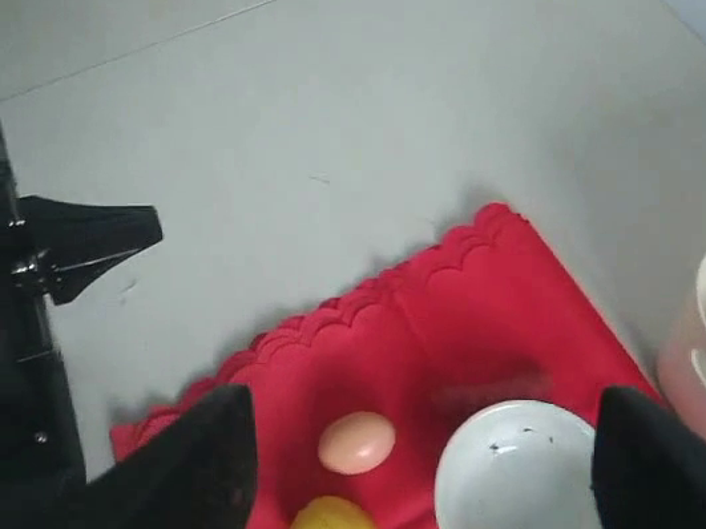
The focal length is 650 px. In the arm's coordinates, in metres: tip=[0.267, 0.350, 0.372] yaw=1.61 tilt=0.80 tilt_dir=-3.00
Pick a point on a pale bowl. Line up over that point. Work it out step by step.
Pale bowl: pixel (521, 496)
Going straight down, the gripper lands at: (469, 526)
Error right in the picture ~ 0.038 m
Error up in the picture ~ 0.022 m
Picture right, in the arm's axes = (cos(yaw), sin(yaw)) = (cos(1.61), sin(1.61)) = (-0.039, 0.999)
Picture up, in the arm's axes = (-sin(yaw), cos(yaw)) = (-0.999, -0.039)
Move = error right * picture right + error up * picture up = 0.038 * (-0.039, 0.999) + 0.022 * (-0.999, -0.039) = (-0.023, 0.037) m
Target = tip + move = (0.267, 0.350) + (-0.023, 0.037) = (0.244, 0.387) m
Distance to move = sqrt((-0.023)**2 + 0.037**2) = 0.044 m
Lined up before the move (within 0.02 m)? 0.044 >= 0.02, so no
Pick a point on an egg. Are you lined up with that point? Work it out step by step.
Egg: pixel (356, 443)
Going straight down, the gripper lands at: (469, 526)
Error right in the picture ~ -0.080 m
Error up in the picture ~ 0.054 m
Picture right, in the arm's axes = (cos(yaw), sin(yaw)) = (cos(1.61), sin(1.61)) = (-0.039, 0.999)
Picture up, in the arm's axes = (-sin(yaw), cos(yaw)) = (-0.999, -0.039)
Move = error right * picture right + error up * picture up = -0.080 * (-0.039, 0.999) + 0.054 * (-0.999, -0.039) = (-0.051, -0.082) m
Target = tip + move = (0.267, 0.350) + (-0.051, -0.082) = (0.216, 0.268) m
Distance to move = sqrt((-0.051)**2 + (-0.082)**2) = 0.097 m
Lined up (within 0.02 m)? 0.097 >= 0.02, so no
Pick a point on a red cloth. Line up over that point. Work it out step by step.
Red cloth: pixel (439, 303)
Going straight down, the gripper lands at: (469, 526)
Error right in the picture ~ -0.022 m
Error up in the picture ~ 0.176 m
Picture right, in the arm's axes = (cos(yaw), sin(yaw)) = (cos(1.61), sin(1.61)) = (-0.039, 0.999)
Picture up, in the arm's axes = (-sin(yaw), cos(yaw)) = (-0.999, -0.039)
Move = error right * picture right + error up * picture up = -0.022 * (-0.039, 0.999) + 0.176 * (-0.999, -0.039) = (-0.175, -0.029) m
Target = tip + move = (0.267, 0.350) + (-0.175, -0.029) = (0.092, 0.321) m
Distance to move = sqrt((-0.175)**2 + (-0.029)**2) = 0.177 m
Lined up before the move (within 0.02 m)? 0.177 >= 0.02, so no
